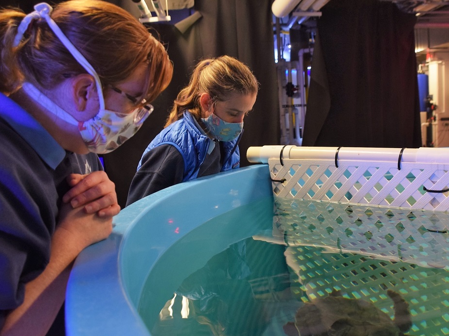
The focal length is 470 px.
**I'm wondering how far the eyeglasses @ (129, 96) is from the woman with blonde ponytail @ (199, 127). Round it.**
Approx. 0.72 meters

**What is the depth value of the eyeglasses? Round it.**
Approx. 0.81 meters

